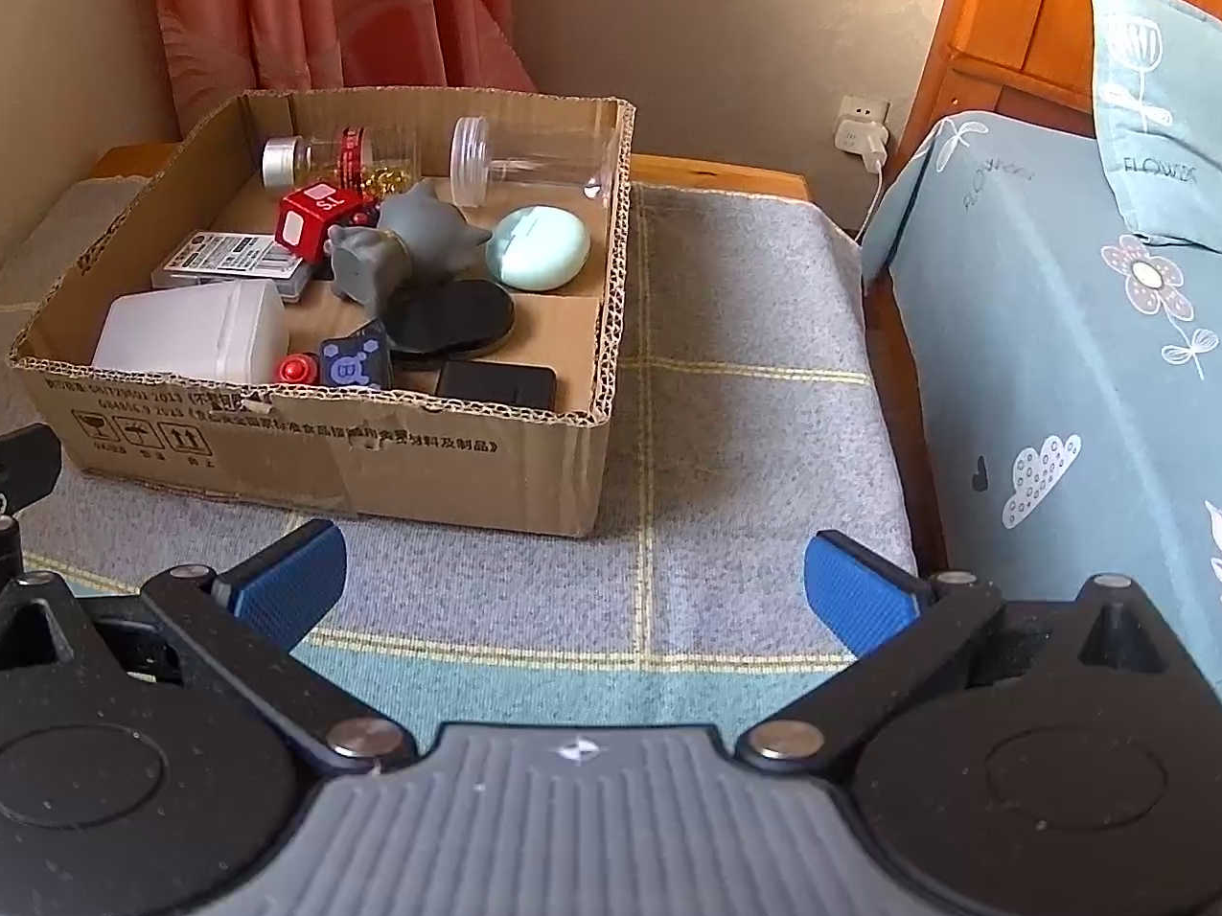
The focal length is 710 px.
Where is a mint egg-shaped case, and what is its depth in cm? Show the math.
Location: (541, 249)
Endpoints: (488, 240), (586, 258)
Size in pixels = sqrt((586 - 488)^2 + (258 - 240)^2) = 100 px
Real size: about 5.0 cm
Distance from the camera = focal length * real size / size in pixels = 710 * 5.0 / 100 = 35.5 cm
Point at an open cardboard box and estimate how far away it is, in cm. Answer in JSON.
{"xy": [332, 452], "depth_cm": 24.5}
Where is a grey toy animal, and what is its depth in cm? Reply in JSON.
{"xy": [397, 253], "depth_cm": 31.5}
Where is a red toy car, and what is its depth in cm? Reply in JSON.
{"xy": [314, 218], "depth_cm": 33.0}
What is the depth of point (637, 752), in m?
0.06
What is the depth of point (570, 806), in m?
0.05
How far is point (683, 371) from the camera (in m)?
0.35
